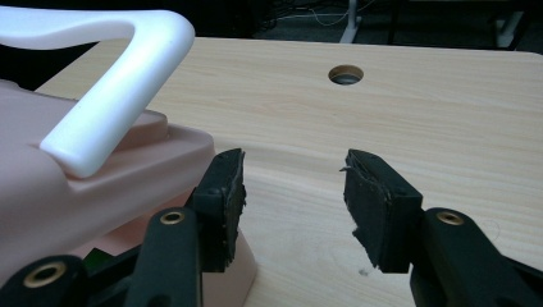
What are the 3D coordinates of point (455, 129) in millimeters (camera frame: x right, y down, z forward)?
(207, -26, 311)

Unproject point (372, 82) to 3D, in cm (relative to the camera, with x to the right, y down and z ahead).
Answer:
(13.9, -9.8, 38.3)

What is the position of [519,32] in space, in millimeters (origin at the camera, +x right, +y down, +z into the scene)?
(887, -431, 991)

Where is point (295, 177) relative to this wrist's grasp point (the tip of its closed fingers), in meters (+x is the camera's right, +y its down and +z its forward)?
(0.018, 0.020, 0.192)

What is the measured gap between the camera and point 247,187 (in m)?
0.305

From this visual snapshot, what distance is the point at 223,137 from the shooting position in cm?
35.9

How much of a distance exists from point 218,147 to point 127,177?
218 mm

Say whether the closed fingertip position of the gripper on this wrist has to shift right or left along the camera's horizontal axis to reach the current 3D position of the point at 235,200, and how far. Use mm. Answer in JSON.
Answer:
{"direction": "left", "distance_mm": 20}

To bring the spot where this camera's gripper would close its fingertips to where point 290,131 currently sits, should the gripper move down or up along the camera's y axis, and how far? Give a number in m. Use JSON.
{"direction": "up", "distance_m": 0.034}

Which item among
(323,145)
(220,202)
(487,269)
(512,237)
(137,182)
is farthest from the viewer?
(323,145)

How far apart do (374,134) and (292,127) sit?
9.8cm

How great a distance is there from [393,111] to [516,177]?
13.6 centimetres

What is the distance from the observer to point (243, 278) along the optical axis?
222 millimetres

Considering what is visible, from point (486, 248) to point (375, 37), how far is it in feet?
5.639

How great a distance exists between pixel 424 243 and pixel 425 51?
42.8 centimetres

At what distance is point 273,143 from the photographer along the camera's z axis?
34.0cm

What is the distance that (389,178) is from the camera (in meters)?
0.078

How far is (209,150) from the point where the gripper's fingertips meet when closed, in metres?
0.081

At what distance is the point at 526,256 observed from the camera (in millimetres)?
221

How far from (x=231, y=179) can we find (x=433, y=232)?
5.3 centimetres

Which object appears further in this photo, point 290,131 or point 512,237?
point 290,131

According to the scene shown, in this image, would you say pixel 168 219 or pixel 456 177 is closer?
pixel 168 219

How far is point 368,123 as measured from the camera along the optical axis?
337mm

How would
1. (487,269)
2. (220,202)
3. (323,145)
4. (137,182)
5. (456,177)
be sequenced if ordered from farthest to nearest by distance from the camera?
(323,145), (456,177), (137,182), (220,202), (487,269)

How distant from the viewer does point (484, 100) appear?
331 millimetres

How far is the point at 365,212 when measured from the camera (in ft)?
0.273

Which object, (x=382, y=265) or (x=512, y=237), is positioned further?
(x=512, y=237)
